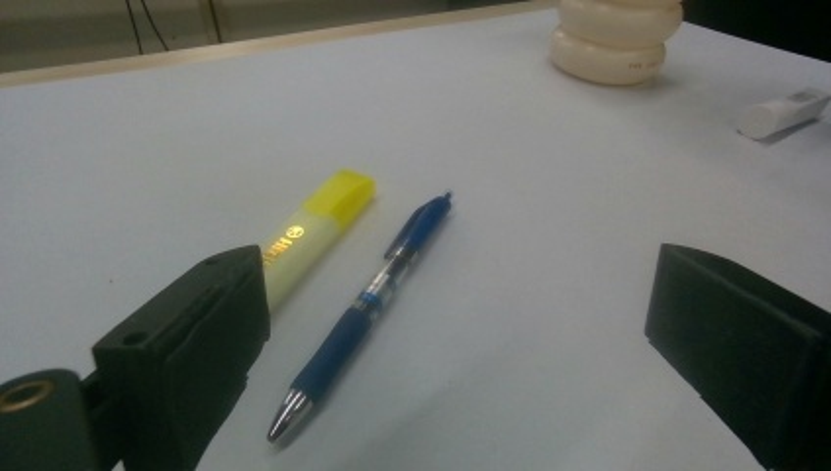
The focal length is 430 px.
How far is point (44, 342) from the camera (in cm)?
16.4
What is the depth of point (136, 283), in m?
0.186
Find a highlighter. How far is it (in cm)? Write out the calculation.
Pixel: (334, 207)
Endpoints: (290, 217), (326, 249)
Size in the image = √((326 − 290)² + (249 − 217)²) = 48 px
Real size ≈ 2.3 cm
Distance from the camera = focal length × real size ÷ size in the image = 430 × 2.3 ÷ 48 = 20.6 cm
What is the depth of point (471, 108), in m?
0.328
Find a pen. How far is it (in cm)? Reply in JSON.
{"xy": [312, 381], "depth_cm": 14.9}
